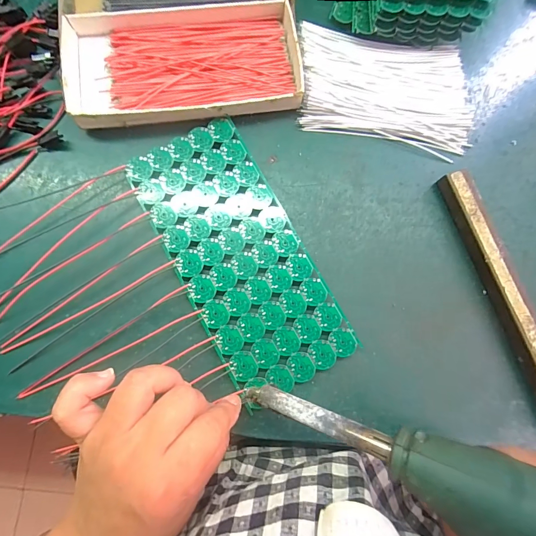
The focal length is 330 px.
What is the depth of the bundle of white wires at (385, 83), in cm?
29.2
